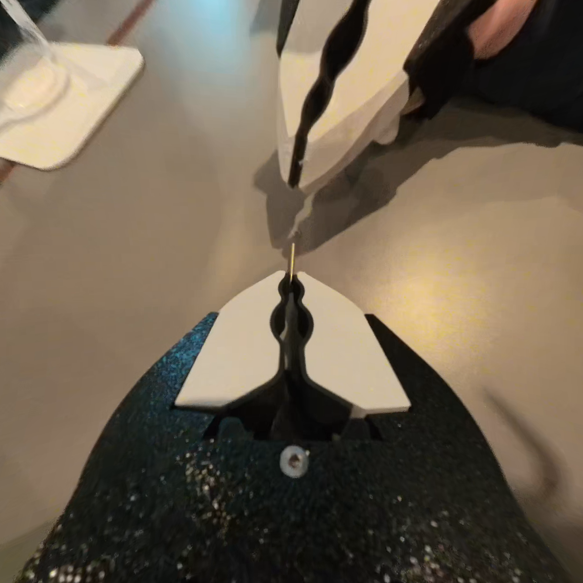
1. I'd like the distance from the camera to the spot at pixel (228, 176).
19.7cm.
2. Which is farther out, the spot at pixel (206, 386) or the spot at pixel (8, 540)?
The spot at pixel (8, 540).
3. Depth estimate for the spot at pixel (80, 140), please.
23.9cm.
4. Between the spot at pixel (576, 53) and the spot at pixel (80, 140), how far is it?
37.4cm.
